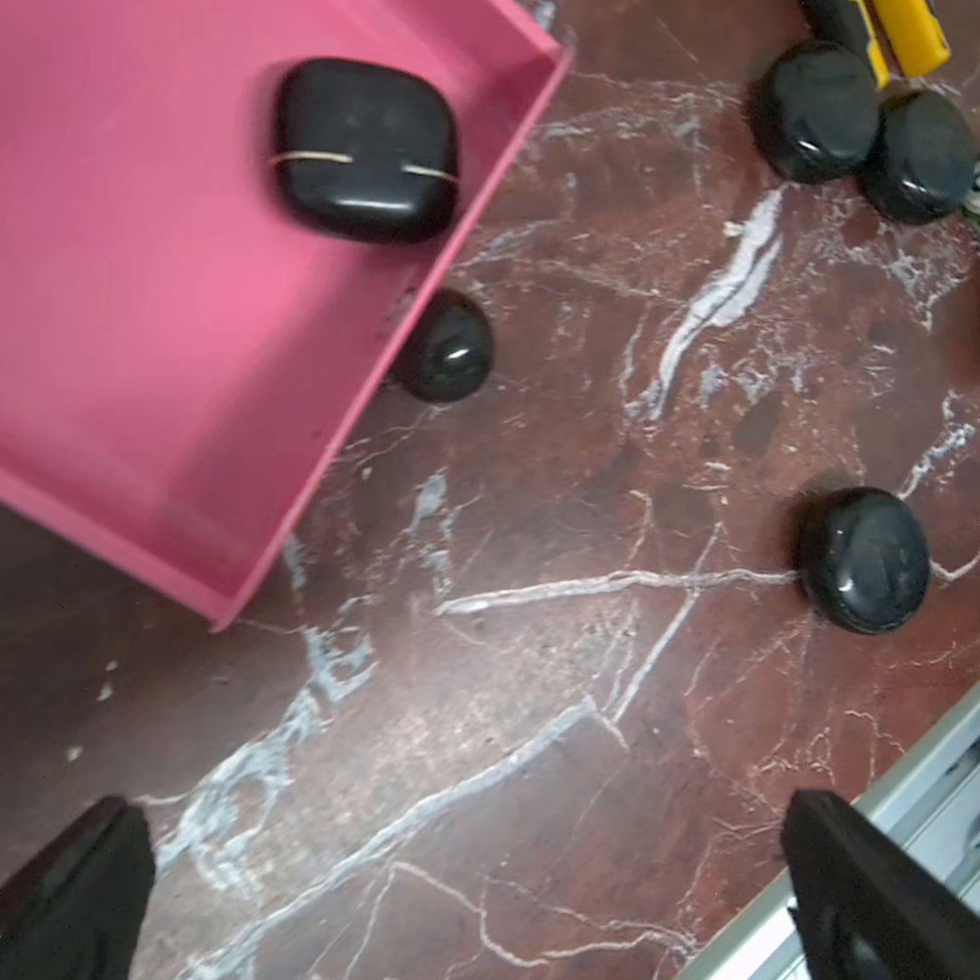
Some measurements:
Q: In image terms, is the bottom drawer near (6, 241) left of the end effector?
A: Yes
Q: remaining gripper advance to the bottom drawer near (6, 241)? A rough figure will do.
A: Approx. 4 inches
